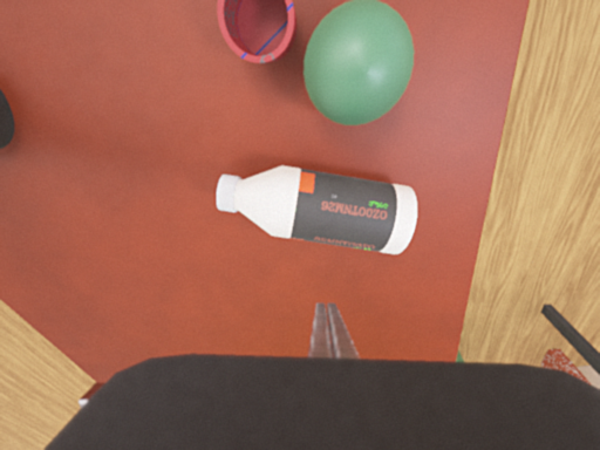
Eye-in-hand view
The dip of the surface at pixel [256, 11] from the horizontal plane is 0°.
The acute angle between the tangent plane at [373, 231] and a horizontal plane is 4°.
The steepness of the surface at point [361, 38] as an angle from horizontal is 24°.
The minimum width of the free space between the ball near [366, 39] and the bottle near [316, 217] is 40 mm.
